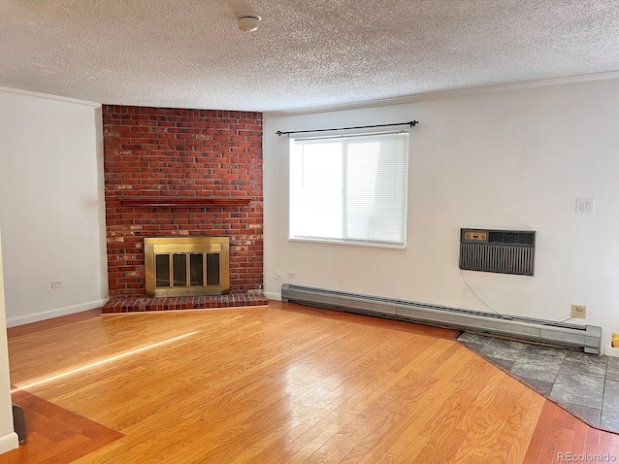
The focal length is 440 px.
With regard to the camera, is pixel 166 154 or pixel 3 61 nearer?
pixel 3 61

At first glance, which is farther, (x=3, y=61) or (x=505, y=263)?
(x=505, y=263)

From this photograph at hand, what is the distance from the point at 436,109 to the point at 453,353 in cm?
233

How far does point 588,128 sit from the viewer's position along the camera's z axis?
3.65 m

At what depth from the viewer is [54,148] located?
4.61 metres

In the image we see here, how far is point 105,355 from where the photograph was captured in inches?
141

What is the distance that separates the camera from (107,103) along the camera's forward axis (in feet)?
16.1

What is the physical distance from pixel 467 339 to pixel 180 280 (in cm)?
327

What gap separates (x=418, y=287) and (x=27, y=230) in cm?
402

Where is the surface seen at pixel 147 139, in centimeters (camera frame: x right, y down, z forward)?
(-189, -108, 514)

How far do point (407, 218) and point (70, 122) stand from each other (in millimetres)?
3731

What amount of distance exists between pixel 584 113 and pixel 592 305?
5.27 feet

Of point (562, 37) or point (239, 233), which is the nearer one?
point (562, 37)

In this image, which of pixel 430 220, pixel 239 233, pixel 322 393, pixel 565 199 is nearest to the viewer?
pixel 322 393

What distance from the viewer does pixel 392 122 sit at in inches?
181

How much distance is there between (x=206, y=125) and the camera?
524 centimetres

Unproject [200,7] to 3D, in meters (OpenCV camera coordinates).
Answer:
(-0.57, -1.17, 2.30)

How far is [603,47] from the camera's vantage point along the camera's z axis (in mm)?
2892

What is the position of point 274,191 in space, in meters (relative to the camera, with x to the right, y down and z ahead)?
(-0.44, -0.50, 5.45)

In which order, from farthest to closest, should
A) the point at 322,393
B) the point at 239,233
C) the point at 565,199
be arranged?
1. the point at 239,233
2. the point at 565,199
3. the point at 322,393

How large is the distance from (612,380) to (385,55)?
111 inches

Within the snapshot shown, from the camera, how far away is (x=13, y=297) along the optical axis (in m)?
4.36

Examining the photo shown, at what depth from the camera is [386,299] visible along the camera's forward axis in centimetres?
473
